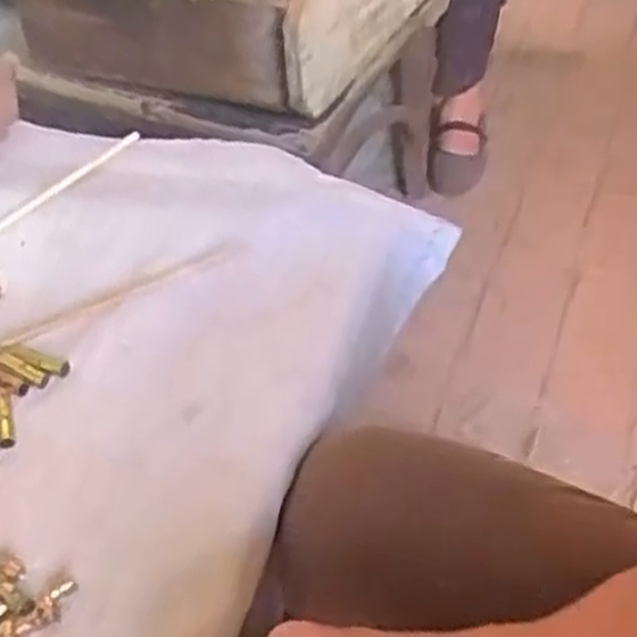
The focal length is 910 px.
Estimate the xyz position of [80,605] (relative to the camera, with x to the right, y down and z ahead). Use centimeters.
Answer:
(-10.3, 12.4, 39.0)

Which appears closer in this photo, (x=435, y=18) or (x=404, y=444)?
(x=404, y=444)

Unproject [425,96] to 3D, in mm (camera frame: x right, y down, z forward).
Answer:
(172, -357, 1459)

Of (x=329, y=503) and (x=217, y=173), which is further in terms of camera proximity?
(x=217, y=173)

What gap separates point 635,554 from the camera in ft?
1.301

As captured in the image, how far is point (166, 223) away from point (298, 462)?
209mm

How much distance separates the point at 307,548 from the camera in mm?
424

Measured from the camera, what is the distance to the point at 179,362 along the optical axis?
48.6cm

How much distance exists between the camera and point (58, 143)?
2.342ft

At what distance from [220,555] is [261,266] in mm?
185

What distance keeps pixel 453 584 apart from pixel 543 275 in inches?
42.06

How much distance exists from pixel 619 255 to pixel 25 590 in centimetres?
125.8

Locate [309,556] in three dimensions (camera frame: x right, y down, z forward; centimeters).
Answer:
(-0.4, 11.1, 42.3)

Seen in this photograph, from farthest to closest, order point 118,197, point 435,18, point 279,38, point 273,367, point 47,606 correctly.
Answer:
point 435,18, point 279,38, point 118,197, point 273,367, point 47,606

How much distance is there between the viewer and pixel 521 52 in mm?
1813

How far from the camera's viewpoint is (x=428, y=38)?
132.5cm

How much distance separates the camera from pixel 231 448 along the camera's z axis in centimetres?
45.0

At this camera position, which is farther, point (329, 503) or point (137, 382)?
point (137, 382)

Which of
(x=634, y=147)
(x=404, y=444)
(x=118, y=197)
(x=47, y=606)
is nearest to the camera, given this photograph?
(x=47, y=606)

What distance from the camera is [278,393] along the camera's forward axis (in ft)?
1.529

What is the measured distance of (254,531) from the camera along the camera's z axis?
0.416 meters

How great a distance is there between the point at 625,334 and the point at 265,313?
3.389 feet

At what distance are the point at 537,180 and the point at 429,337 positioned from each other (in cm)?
41.7
